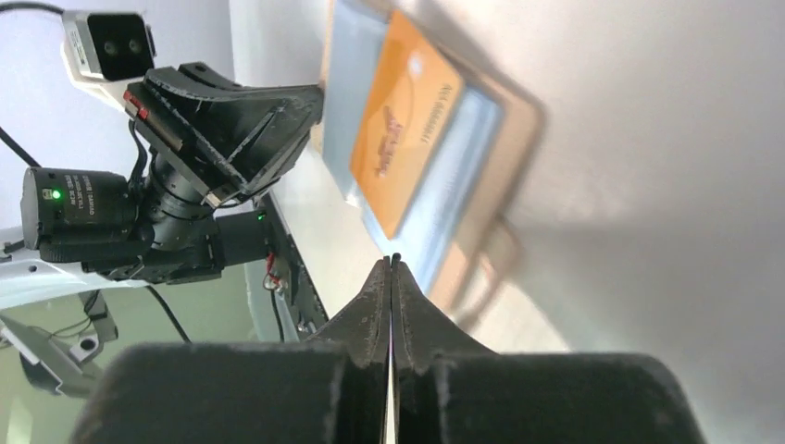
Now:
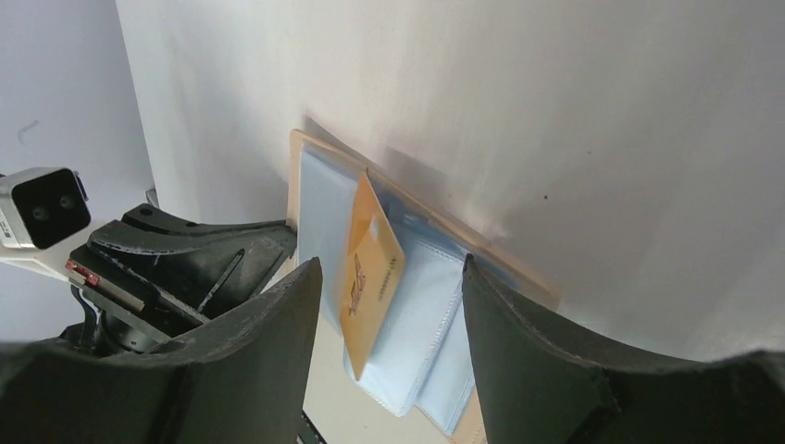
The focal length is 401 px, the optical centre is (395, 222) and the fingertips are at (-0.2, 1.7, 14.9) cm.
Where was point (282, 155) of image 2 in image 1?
[323, 15]
